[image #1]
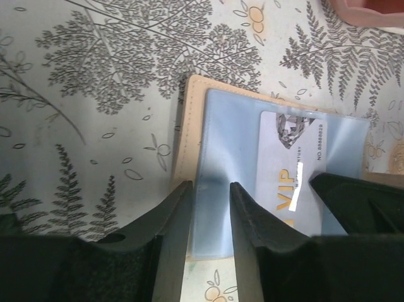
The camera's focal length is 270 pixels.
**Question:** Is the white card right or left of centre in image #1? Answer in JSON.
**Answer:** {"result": "right"}

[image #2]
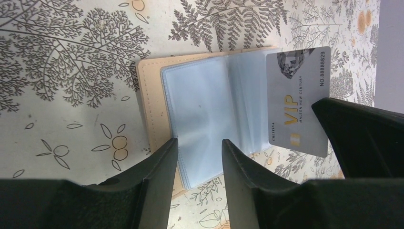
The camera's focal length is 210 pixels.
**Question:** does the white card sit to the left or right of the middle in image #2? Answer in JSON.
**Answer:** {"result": "right"}

